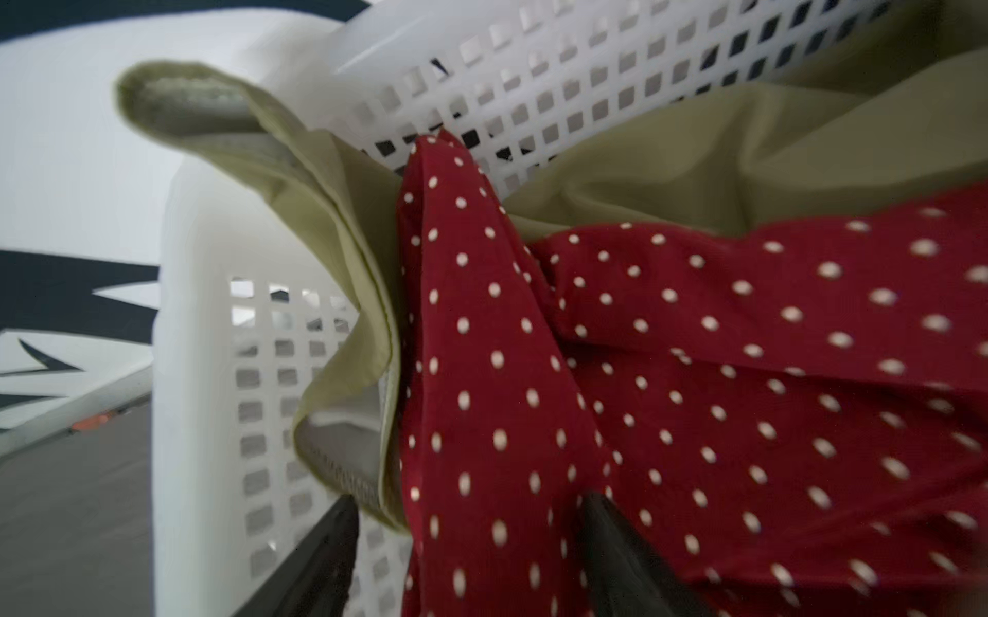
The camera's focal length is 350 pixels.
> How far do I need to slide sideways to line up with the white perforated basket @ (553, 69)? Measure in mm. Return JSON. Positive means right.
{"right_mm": 32}
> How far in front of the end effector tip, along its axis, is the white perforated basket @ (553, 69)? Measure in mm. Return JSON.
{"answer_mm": 90}
